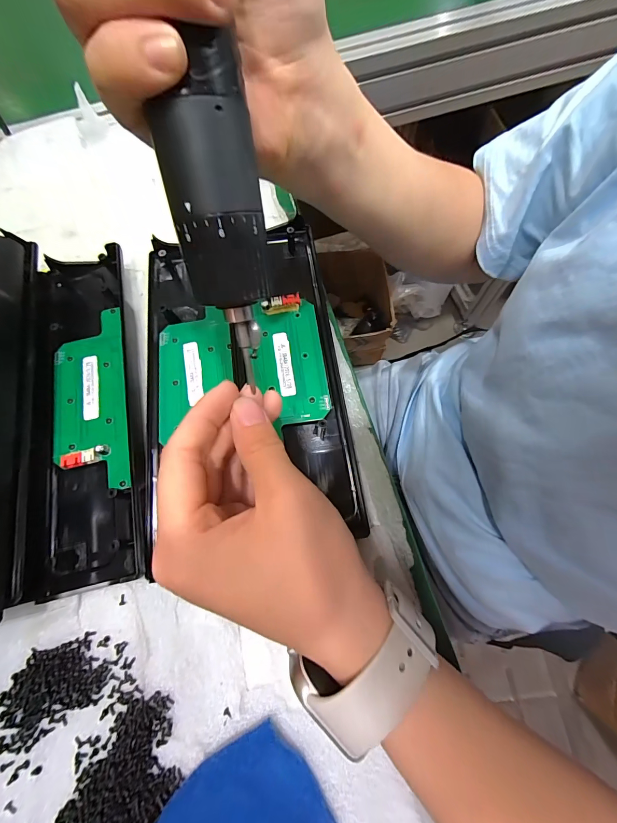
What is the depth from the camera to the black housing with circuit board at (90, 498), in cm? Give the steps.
Edge pixels: (83, 263), (83, 589)
Actual span parallel to the image plane ≈ 22.9 cm
Span in pixels = 589 - 263 = 326 px
Focal length ≈ 330 px
Distance = focal length × actual span / span in pixels = 330 × 22.9 / 326 = 23.2 cm
